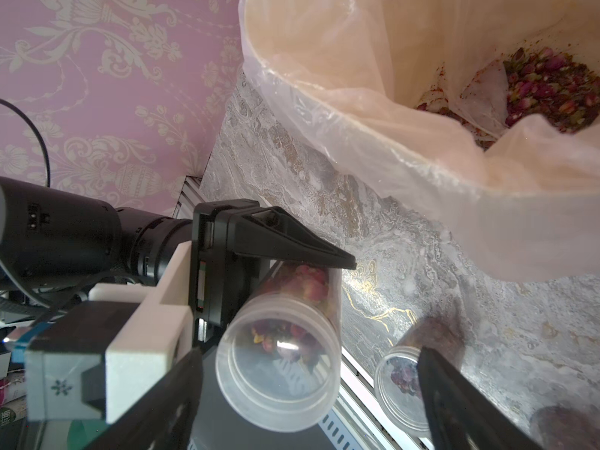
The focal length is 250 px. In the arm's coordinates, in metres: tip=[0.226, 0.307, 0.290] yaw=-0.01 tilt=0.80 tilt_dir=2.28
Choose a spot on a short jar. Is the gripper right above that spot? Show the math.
Short jar: at (318, 296)
Going straight down, the gripper lands at: (326, 354)
Error right in the image ≈ -0.013 m
Error up in the image ≈ 0.019 m
Image right, in the arm's axes = (cos(yaw), sin(yaw)) = (cos(-0.01), sin(-0.01)) = (1.000, -0.010)
Image up, in the arm's axes = (-sin(yaw), cos(yaw)) = (0.010, 1.000)
Move = error right × image right + error up × image up = -0.013 × (1.000, -0.010) + 0.019 × (0.010, 1.000) = (-0.013, 0.019) m
New position = tip + move = (0.226, 0.307) + (-0.013, 0.019) = (0.213, 0.326) m
Length of the move = √((-0.013)² + 0.019²) = 0.023 m
Lined up (within 0.02 m)? 0.023 ≥ 0.02, so no
